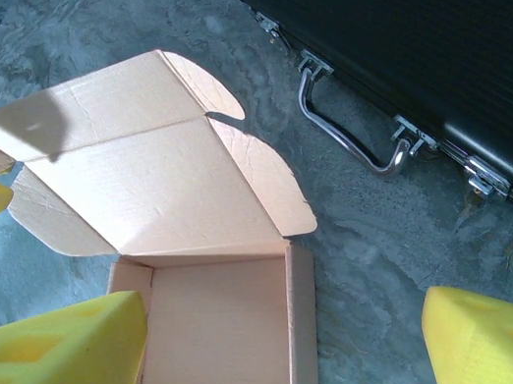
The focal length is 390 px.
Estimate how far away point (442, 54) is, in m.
0.214
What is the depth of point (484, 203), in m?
0.240
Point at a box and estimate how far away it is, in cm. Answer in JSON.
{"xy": [132, 174], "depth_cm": 22.4}
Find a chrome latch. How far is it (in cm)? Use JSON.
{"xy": [487, 182], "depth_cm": 21.0}
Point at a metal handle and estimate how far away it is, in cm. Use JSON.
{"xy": [343, 137], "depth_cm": 28.3}
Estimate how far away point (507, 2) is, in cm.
20.8
